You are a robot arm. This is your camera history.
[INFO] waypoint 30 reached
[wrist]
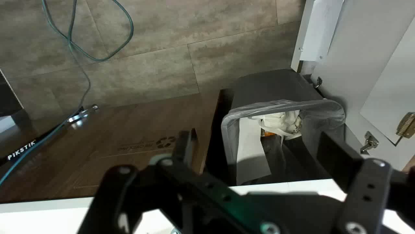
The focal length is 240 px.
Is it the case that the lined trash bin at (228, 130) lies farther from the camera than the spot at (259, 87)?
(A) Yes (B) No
B
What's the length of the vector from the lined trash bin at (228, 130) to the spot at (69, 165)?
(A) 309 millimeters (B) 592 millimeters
B
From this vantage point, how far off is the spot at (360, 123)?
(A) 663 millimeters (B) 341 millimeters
A
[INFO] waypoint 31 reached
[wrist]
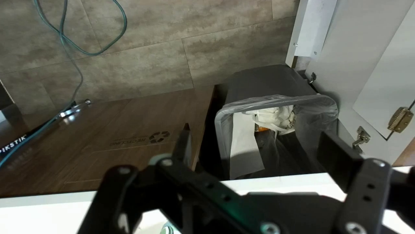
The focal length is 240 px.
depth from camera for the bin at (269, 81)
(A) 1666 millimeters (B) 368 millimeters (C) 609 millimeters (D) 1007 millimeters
D
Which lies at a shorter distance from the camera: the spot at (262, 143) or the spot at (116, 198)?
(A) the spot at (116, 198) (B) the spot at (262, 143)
A
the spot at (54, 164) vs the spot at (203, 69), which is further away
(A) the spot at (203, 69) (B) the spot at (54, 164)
A
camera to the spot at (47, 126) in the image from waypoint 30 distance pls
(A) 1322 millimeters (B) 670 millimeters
A
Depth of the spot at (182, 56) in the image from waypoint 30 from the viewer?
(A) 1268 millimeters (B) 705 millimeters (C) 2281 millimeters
A
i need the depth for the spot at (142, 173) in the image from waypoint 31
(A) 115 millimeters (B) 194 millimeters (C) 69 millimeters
A
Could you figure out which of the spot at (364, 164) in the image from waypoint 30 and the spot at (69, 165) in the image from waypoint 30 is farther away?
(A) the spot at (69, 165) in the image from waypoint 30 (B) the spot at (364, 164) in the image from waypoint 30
A
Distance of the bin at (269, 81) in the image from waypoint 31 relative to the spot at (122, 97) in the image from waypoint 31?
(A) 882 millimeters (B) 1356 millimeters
A
